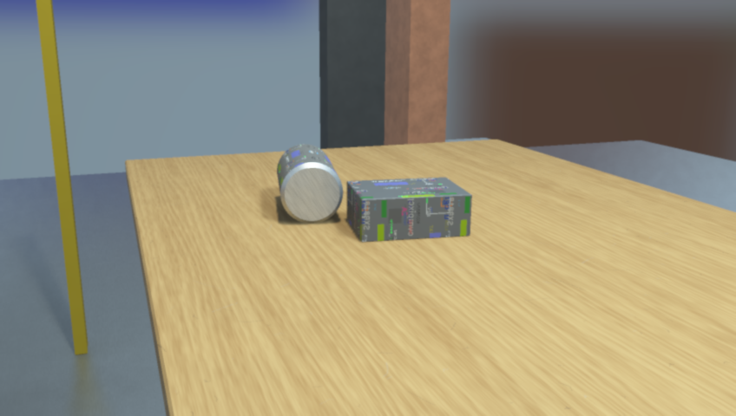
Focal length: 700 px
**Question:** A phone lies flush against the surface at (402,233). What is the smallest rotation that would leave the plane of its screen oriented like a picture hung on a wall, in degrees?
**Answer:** 0

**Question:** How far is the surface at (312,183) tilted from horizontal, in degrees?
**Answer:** 90

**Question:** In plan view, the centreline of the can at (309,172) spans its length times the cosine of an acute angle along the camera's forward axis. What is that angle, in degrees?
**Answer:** 9

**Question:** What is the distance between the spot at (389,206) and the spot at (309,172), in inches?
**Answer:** 4

